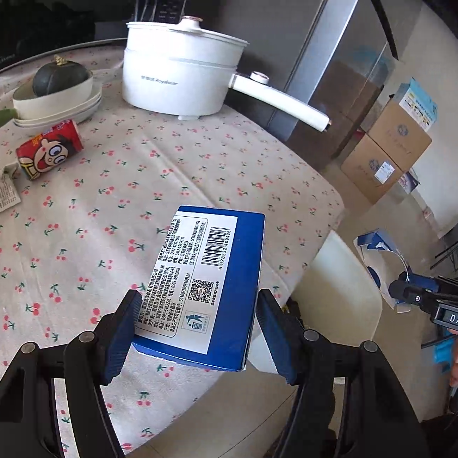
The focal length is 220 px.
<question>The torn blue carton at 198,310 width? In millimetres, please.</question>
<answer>roughly 57 millimetres</answer>
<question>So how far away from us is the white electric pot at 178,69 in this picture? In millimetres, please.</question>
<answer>Its depth is about 264 millimetres.</answer>
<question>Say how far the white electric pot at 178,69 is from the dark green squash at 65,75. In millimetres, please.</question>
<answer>It's about 186 millimetres.</answer>
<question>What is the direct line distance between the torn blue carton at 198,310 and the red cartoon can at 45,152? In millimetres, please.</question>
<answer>Roughly 245 millimetres in a straight line.</answer>
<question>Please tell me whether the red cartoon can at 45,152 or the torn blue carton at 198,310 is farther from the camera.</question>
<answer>The red cartoon can, it's more distant.</answer>
